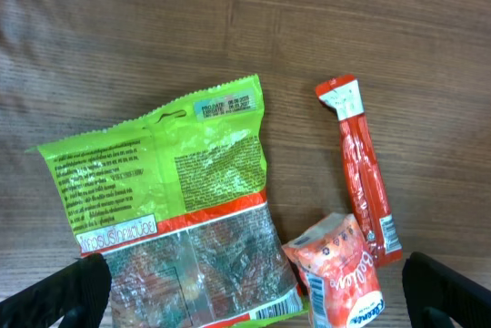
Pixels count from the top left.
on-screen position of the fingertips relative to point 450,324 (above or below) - above
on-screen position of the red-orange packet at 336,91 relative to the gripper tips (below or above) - above
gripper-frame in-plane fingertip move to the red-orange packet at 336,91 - right 0.058 metres, up 0.025 metres
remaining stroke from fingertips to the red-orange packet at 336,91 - 0.149 metres
